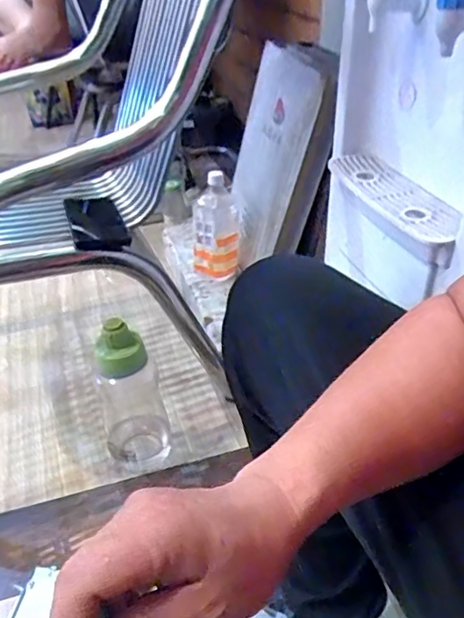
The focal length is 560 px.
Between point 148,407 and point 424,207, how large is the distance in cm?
60.9

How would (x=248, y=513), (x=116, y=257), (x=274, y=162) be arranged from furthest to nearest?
(x=274, y=162) → (x=116, y=257) → (x=248, y=513)

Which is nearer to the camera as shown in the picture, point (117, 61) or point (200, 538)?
point (200, 538)

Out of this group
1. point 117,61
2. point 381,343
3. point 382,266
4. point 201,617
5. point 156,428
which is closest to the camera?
point 201,617

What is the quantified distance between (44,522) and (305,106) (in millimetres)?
855

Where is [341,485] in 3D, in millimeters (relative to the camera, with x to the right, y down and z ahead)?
(62, 100, 308)

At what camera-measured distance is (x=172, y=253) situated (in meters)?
1.38

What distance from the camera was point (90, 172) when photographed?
2.138ft

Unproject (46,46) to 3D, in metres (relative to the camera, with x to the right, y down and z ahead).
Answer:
(-0.511, -0.712, 1.589)

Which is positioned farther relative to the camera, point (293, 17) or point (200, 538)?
point (293, 17)

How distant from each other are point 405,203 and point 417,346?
0.28 meters

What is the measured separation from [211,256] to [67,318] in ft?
1.18

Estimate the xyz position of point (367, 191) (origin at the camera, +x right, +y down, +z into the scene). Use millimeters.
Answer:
(148, -126, 632)

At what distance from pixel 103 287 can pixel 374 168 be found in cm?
81.0

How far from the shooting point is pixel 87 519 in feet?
2.70

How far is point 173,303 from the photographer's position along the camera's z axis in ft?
2.83

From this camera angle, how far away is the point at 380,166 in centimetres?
68.6

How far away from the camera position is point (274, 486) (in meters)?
0.29

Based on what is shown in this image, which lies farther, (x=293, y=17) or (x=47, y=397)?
(x=293, y=17)

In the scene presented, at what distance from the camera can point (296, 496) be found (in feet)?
0.94

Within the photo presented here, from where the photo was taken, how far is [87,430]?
990 mm

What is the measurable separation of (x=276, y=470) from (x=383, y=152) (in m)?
0.49

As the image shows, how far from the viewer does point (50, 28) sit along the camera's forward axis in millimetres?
1591
